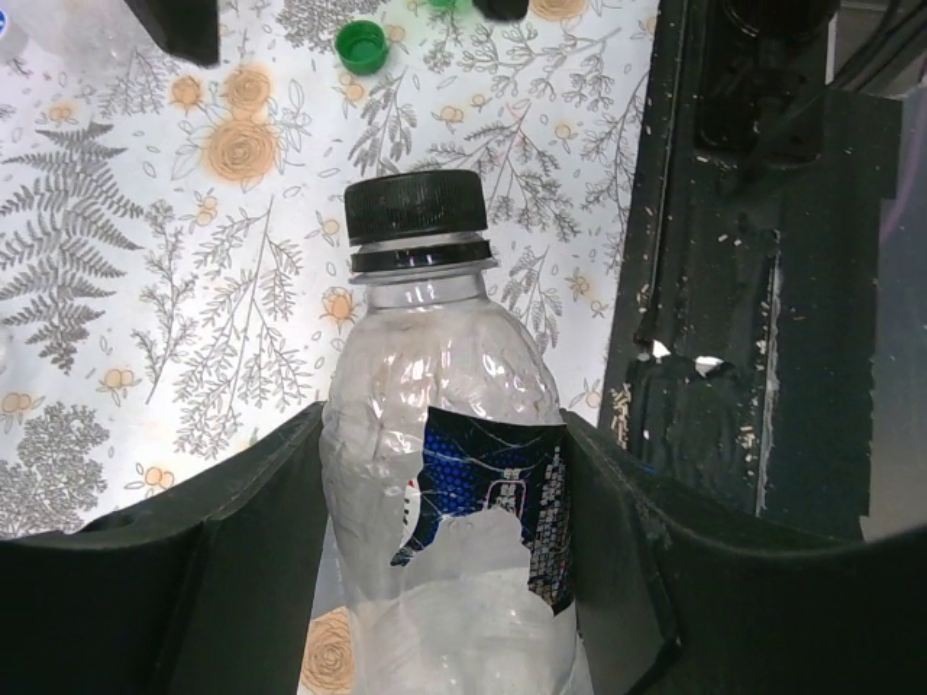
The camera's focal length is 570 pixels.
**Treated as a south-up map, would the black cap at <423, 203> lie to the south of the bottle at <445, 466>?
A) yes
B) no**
A)

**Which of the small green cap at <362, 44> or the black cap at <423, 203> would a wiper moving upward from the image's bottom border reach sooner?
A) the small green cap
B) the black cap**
B)

